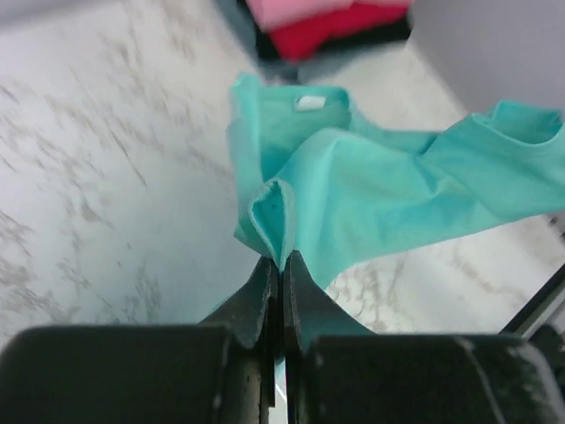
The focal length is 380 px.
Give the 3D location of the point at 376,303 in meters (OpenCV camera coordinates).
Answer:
(0.125, 0.121, 0.493)

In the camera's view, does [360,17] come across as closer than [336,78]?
Yes

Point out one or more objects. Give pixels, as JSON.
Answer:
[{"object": "teal t-shirt", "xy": [405, 188]}, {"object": "white neck tag", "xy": [311, 102]}]

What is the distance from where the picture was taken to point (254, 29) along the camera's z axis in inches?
20.85

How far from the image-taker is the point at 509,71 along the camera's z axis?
24.03 inches

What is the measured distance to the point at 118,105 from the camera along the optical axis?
488 millimetres

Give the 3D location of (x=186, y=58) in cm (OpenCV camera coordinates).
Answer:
(-13.7, -21.9, 53.5)

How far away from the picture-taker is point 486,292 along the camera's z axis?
1.776ft

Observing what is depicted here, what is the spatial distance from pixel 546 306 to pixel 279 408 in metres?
0.623

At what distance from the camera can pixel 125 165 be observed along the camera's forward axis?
0.466 m

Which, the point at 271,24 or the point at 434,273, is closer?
the point at 271,24

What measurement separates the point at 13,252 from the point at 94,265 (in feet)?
0.276

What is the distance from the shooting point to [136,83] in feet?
1.653

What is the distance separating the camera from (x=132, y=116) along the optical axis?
1.602 feet

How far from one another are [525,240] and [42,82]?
2.408 ft

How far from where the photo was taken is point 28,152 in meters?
0.442

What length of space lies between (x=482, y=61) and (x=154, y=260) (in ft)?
2.037

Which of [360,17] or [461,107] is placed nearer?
[360,17]
